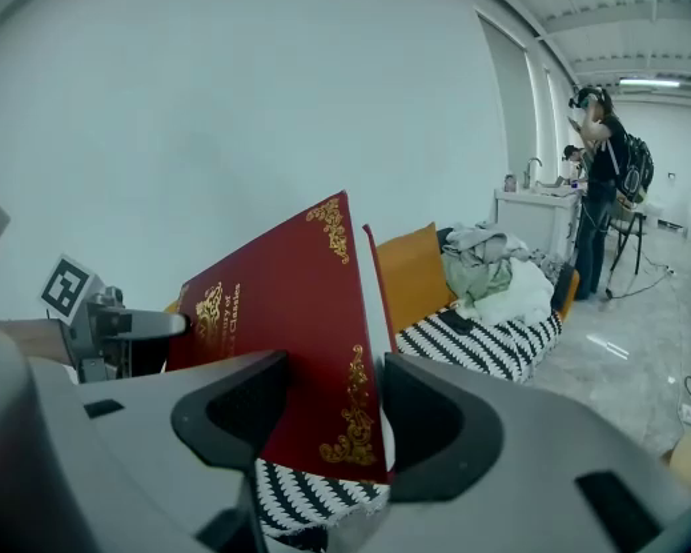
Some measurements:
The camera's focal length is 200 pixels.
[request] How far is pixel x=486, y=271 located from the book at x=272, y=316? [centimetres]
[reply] Somewhere around 91.1 cm.
